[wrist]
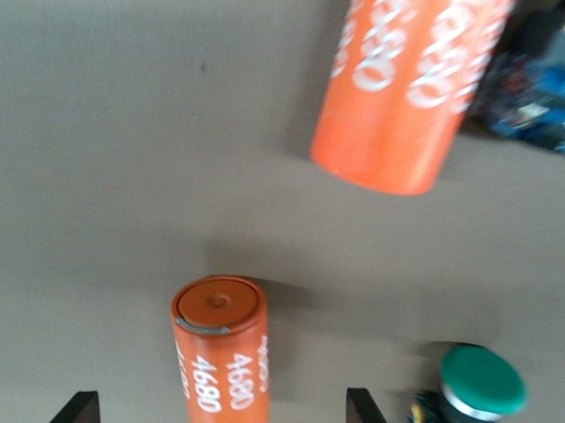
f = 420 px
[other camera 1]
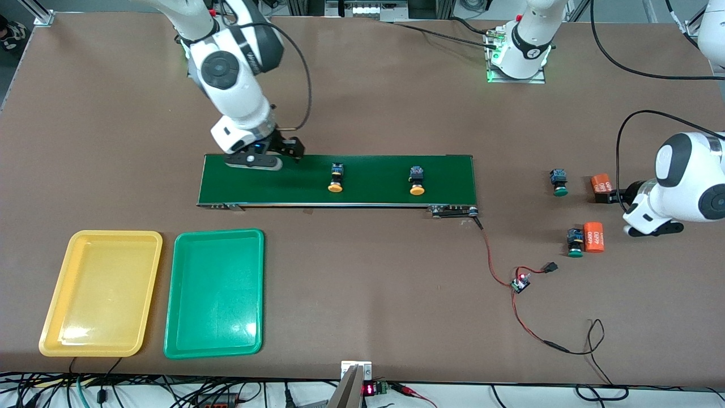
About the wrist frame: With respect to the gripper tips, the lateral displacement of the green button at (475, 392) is 11.4 cm to the right.
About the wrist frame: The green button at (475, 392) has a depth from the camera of 19.3 cm.
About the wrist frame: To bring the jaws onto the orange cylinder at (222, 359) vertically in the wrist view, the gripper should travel 0.7 cm up.
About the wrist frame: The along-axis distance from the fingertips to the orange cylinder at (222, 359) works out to 2.5 cm.
